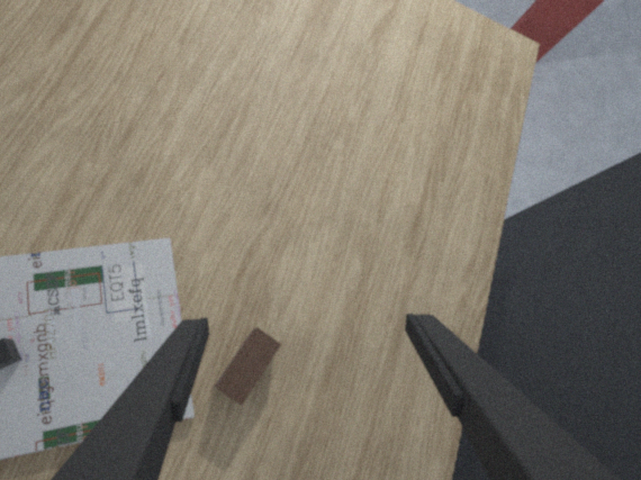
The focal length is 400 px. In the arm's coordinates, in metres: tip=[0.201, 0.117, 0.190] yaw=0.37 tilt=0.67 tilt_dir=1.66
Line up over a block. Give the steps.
Block: at (247, 365)
Going straight down, the gripper lands at: (233, 354)
Error right in the picture ≈ 0.010 m
Error up in the picture ≈ -0.011 m
Picture right, in the arm's axes = (cos(yaw), sin(yaw)) = (cos(0.37), sin(0.37)) = (0.932, 0.362)
Picture up, in the arm's axes = (-sin(yaw), cos(yaw)) = (-0.362, 0.932)
Move = error right × picture right + error up × picture up = 0.010 × (0.932, 0.362) + (-0.011) × (-0.362, 0.932) = (0.013, -0.007) m
Target = tip + move = (0.201, 0.117) + (0.013, -0.007) = (0.214, 0.110) m
Length of the move = √(0.013² + (-0.007)²) = 0.015 m
Already lined up (within 0.02 m)? 0.015 < 0.02, so yes
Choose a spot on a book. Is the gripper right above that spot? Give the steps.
Book: at (57, 337)
Going straight down, the gripper lands at: (233, 354)
Error right in the picture ≈ -0.150 m
Error up in the picture ≈ 0.015 m
Picture right, in the arm's axes = (cos(yaw), sin(yaw)) = (cos(0.37), sin(0.37)) = (0.932, 0.362)
Picture up, in the arm's axes = (-sin(yaw), cos(yaw)) = (-0.362, 0.932)
Move = error right × picture right + error up × picture up = -0.150 × (0.932, 0.362) + 0.015 × (-0.362, 0.932) = (-0.145, -0.040) m
Target = tip + move = (0.201, 0.117) + (-0.145, -0.040) = (0.056, 0.077) m
Length of the move = √((-0.145)² + (-0.040)²) = 0.150 m
Lined up (within 0.02 m)? 0.150 ≥ 0.02, so no
